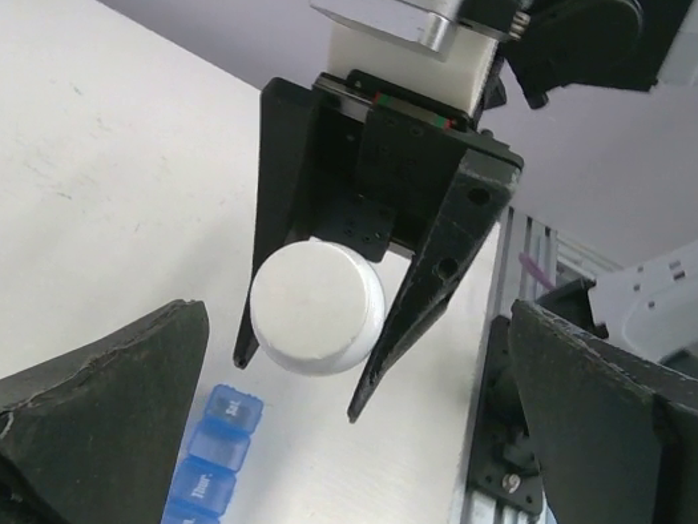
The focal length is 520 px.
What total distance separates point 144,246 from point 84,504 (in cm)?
40.0

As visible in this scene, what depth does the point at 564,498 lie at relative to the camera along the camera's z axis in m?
0.108

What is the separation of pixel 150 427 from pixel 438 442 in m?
0.377

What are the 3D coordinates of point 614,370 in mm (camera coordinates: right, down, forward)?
(47, 19, 92)

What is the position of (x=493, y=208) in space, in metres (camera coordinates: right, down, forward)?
(0.050, -0.019, 0.180)

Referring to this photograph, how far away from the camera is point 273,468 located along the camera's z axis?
387 millimetres

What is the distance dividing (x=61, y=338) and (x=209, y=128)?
11.45 inches

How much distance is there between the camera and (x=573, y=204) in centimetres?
69.1

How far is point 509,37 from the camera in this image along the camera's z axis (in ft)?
0.505

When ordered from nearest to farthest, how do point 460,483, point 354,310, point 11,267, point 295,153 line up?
point 354,310
point 295,153
point 11,267
point 460,483

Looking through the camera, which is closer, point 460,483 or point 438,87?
point 438,87

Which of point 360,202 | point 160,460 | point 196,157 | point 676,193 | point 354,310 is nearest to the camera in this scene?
point 160,460

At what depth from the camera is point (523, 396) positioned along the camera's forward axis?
0.134m

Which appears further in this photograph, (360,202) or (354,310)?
(360,202)

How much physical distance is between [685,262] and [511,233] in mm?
326

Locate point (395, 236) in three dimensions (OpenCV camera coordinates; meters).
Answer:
(0.022, -0.012, 0.242)

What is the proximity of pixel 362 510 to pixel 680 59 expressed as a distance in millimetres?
349

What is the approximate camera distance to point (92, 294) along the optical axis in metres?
0.414

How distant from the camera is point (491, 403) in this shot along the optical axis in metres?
0.489

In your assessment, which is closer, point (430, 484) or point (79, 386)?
point (79, 386)

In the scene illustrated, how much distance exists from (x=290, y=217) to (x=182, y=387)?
0.312ft

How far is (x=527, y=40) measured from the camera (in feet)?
0.715

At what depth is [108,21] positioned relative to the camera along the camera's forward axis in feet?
2.071
